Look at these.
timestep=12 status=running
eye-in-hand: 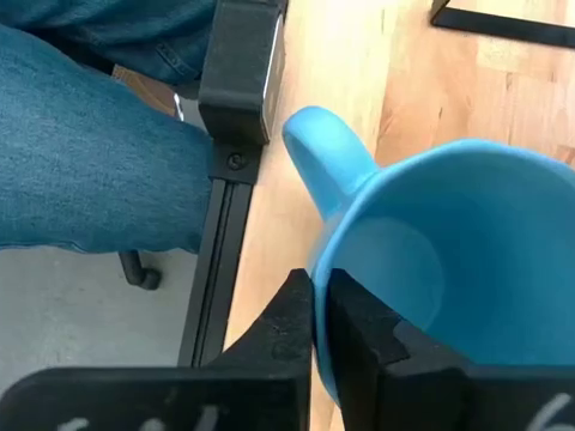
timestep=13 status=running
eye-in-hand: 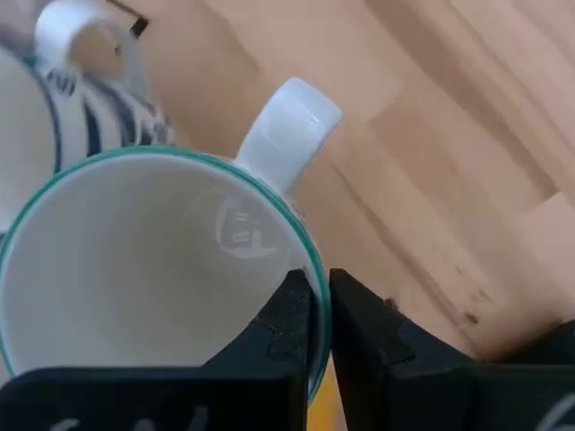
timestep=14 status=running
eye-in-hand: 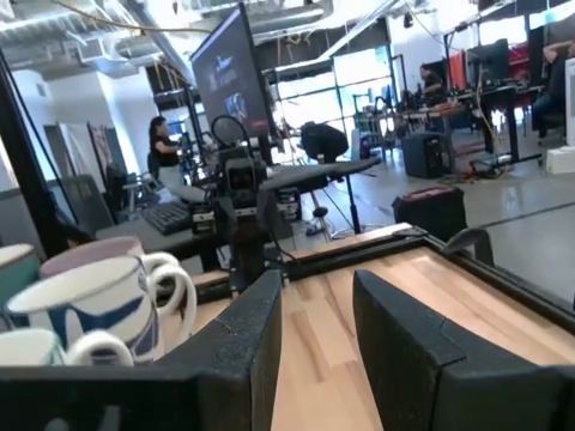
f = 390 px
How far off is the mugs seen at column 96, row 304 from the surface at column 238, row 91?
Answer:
43.7 inches
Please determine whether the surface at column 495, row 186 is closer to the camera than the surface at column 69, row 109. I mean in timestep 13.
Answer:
no
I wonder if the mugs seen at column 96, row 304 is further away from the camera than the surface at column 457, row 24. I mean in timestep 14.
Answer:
no
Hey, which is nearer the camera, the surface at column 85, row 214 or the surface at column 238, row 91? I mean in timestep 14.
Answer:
the surface at column 238, row 91
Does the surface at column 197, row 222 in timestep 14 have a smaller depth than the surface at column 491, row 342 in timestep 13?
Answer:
no
